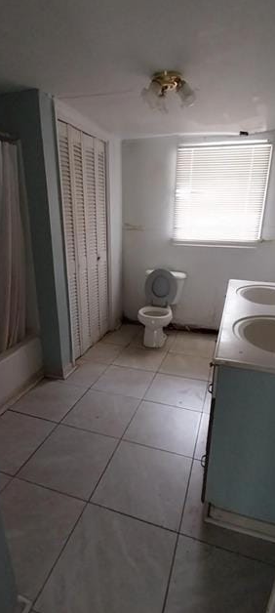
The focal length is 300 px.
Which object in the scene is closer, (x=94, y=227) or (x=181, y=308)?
(x=94, y=227)

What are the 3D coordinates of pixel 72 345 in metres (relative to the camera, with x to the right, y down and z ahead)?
(-0.56, 0.33, 2.57)

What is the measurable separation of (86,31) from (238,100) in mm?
1203

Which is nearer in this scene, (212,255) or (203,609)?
(203,609)

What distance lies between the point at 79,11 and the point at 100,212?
5.93 feet

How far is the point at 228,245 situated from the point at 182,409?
1818 mm

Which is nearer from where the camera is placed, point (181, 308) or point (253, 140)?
point (253, 140)

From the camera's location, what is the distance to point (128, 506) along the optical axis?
1460 millimetres

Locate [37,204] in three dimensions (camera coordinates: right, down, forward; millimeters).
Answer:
(-695, -705, 2076)

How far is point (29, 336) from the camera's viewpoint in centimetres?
243

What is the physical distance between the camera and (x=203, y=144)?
2.97 metres

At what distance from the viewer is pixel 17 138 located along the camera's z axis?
6.54ft

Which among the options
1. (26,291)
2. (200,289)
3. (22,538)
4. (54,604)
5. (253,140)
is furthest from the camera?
(200,289)

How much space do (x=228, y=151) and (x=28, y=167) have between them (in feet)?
6.40

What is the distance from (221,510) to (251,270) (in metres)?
2.35

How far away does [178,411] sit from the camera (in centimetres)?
215

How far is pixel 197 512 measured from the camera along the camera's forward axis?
1444mm

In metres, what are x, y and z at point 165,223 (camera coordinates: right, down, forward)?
(0.30, -0.90, 3.29)

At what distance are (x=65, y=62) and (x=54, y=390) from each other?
2.06 meters

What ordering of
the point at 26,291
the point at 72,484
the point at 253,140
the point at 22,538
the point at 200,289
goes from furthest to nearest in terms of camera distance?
the point at 200,289 → the point at 253,140 → the point at 26,291 → the point at 72,484 → the point at 22,538

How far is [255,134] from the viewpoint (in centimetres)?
285

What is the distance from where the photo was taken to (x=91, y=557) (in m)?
1.24

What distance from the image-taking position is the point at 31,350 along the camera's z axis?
93.7 inches
